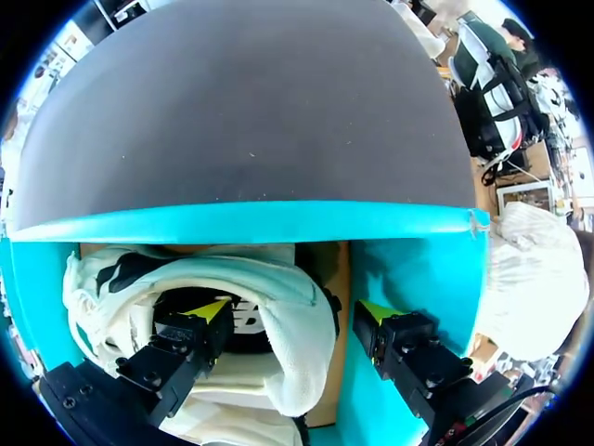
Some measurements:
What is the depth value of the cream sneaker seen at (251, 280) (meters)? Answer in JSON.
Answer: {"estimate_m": 0.084}
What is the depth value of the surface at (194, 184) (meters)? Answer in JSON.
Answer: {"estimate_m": 0.169}
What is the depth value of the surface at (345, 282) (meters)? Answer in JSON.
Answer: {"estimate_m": 0.177}
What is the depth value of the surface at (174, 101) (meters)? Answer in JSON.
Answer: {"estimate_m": 0.166}
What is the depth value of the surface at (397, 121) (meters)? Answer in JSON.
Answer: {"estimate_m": 0.191}
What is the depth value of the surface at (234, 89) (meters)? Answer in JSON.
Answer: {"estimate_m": 0.173}
